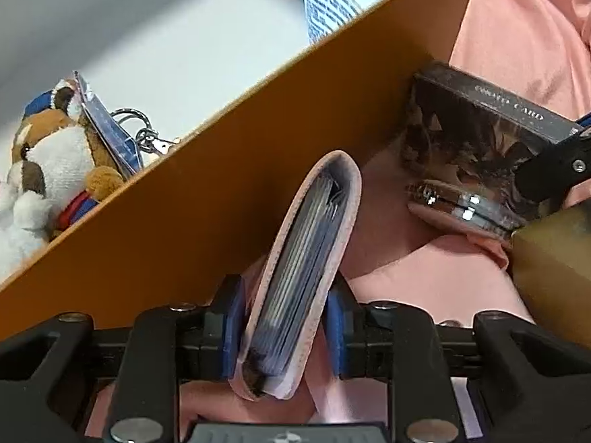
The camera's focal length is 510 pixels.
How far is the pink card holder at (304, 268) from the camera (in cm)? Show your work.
Real size ~ 7.7 cm
Edge pixels: (257, 397), (341, 152)
Apparent size = sqrt((341 - 257)**2 + (397 - 152)**2) = 259 px
Depth = focal length * real size / apparent size = 510 * 7.7 / 259 = 15.2 cm
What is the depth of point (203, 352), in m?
0.10
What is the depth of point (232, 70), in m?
0.31
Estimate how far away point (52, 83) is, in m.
0.31
